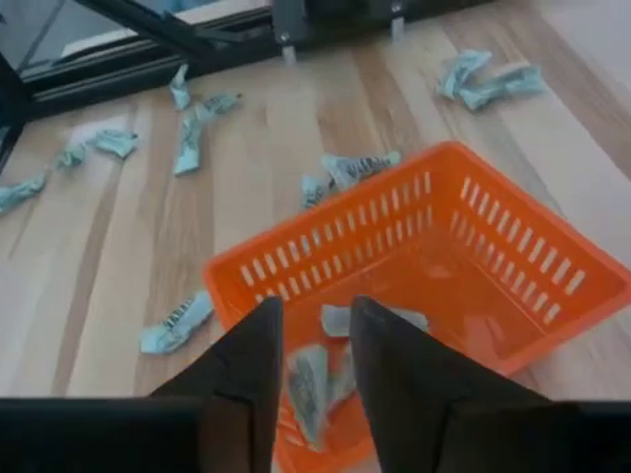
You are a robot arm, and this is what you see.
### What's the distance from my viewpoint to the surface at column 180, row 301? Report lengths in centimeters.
26.8 centimeters

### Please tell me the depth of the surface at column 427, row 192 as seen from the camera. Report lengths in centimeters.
24.6 centimeters

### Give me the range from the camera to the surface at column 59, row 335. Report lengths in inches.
10.4 inches

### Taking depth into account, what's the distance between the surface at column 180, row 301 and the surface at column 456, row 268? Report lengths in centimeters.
16.8 centimeters

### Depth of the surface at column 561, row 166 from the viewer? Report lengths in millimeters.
286 millimeters

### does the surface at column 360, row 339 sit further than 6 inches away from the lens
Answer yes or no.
no

